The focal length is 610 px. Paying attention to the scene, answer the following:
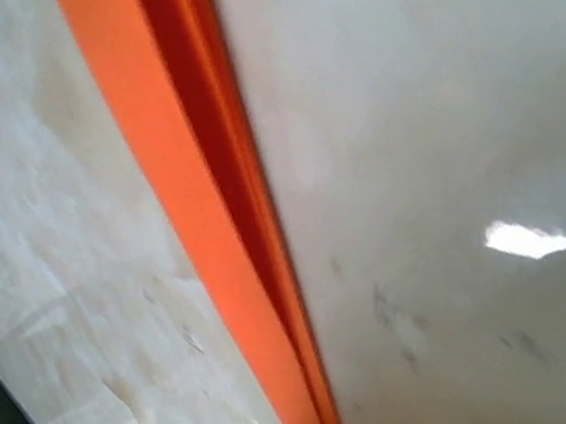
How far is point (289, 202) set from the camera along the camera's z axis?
0.253 feet

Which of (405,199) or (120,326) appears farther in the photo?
(120,326)

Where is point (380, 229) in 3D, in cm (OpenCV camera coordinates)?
(1.0, 0.2, 6.6)

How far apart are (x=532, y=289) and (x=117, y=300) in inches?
4.13

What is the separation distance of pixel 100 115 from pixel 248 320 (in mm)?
51

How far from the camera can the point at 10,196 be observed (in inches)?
7.28

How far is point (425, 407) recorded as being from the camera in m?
0.068

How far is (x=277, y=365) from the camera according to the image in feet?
0.284

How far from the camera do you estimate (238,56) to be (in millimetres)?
76

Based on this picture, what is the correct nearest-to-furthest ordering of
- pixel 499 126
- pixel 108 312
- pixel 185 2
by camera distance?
pixel 499 126, pixel 185 2, pixel 108 312

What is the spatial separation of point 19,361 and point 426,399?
247 mm

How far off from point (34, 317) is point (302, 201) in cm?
16.9

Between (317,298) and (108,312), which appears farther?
(108,312)

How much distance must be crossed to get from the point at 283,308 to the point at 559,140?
0.146 ft

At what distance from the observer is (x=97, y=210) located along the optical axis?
13.1 cm

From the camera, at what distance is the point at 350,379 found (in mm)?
78

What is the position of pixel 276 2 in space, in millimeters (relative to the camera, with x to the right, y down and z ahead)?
(-1, -23, 68)

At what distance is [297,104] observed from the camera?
0.071 meters

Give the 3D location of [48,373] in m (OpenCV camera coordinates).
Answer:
(-0.088, 0.061, 0.227)

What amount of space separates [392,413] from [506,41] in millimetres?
45

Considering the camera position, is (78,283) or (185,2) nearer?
(185,2)

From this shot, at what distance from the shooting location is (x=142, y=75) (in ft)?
0.286

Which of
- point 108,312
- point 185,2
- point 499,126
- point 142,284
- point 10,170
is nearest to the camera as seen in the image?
point 499,126
